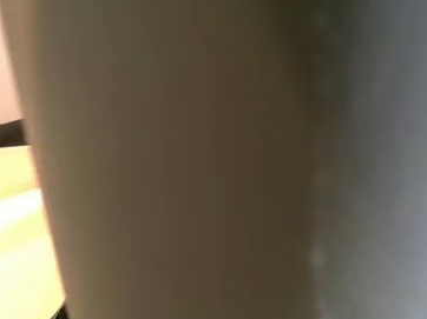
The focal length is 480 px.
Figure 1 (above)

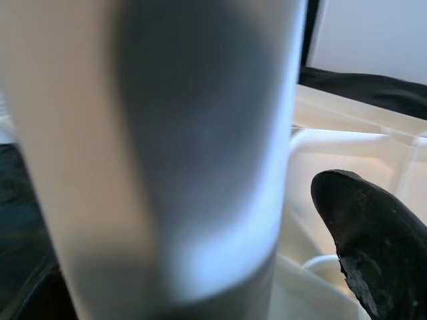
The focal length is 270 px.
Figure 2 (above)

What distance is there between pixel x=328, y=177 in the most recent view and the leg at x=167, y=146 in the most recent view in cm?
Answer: Just about 5.7 centimeters.
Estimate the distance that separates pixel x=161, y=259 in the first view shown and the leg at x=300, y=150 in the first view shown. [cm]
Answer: Around 2.0 centimeters.
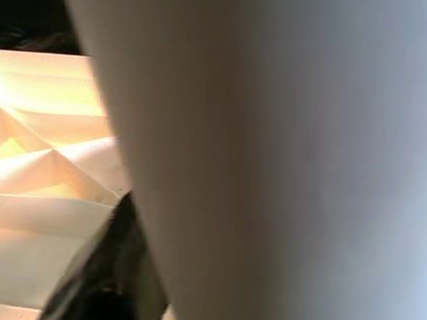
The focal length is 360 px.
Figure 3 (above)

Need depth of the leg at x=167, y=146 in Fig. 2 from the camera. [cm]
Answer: It's 6.6 centimeters away.
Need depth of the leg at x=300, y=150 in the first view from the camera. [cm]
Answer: I'd say 4.6 centimeters.
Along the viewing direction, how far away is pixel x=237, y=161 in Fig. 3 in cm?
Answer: Maybe 5.4 centimeters.
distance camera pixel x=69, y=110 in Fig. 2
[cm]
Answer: Approximately 6.7 centimeters.
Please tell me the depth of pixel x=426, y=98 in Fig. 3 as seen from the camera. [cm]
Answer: It's about 4.9 centimeters away.
